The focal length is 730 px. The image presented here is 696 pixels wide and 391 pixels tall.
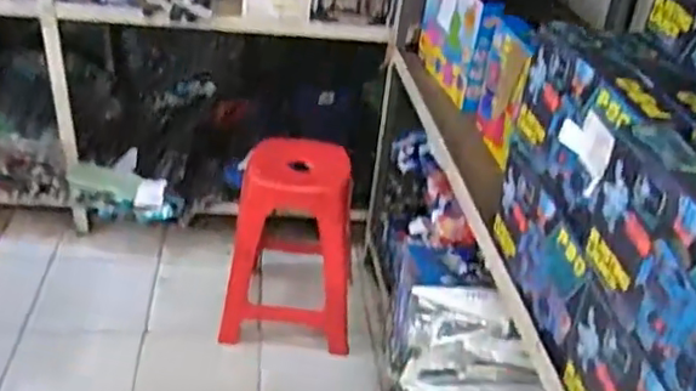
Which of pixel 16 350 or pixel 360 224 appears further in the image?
pixel 360 224

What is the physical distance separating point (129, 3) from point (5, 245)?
785 millimetres

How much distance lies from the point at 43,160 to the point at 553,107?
151.1cm

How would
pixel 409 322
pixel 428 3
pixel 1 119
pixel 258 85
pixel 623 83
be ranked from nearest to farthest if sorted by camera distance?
pixel 623 83 < pixel 409 322 < pixel 428 3 < pixel 1 119 < pixel 258 85

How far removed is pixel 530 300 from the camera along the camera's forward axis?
98.7cm

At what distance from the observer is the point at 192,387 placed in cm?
170.4

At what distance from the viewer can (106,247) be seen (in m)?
2.094

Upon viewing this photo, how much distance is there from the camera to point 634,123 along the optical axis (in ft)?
2.531

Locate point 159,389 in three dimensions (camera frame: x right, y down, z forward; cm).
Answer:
(-43.9, 45.0, 168.7)

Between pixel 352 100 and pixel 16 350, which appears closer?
pixel 16 350

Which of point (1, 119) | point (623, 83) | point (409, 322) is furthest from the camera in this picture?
point (1, 119)

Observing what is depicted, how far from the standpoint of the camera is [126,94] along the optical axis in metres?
2.302

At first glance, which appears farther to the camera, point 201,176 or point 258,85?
point 258,85

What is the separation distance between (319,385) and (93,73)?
3.876 feet

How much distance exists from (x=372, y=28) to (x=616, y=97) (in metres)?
1.154

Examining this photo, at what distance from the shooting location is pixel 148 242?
2123 millimetres

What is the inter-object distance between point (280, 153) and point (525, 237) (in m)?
0.817

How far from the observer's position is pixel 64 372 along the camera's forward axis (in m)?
1.683

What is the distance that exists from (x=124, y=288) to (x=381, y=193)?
2.444 ft

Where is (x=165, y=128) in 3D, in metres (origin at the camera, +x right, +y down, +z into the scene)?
(-0.585, -0.216, 2.325)

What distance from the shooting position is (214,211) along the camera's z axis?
2.068 m

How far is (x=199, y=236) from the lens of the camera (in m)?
2.126

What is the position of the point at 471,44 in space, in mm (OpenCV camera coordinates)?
(259, -317, 1524)
